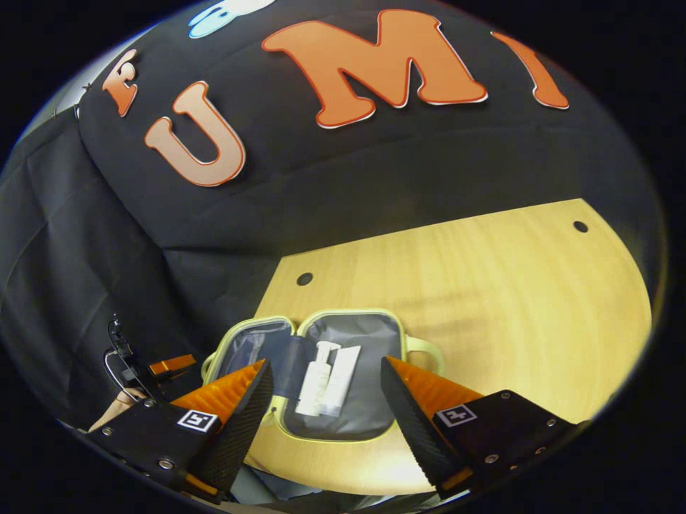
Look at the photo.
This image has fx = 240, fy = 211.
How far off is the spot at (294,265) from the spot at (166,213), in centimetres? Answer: 48.9 centimetres
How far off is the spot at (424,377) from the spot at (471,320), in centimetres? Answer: 36.3 centimetres
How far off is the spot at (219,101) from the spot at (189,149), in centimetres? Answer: 16.4 centimetres
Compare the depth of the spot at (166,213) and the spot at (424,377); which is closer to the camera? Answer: The spot at (424,377)
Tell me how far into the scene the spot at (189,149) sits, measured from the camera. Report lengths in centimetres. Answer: 41.3 centimetres
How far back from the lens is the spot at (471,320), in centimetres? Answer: 40.1 centimetres
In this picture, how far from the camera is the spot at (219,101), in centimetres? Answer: 32.5 centimetres
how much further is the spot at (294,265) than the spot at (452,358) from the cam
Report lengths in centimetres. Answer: 43.0 centimetres
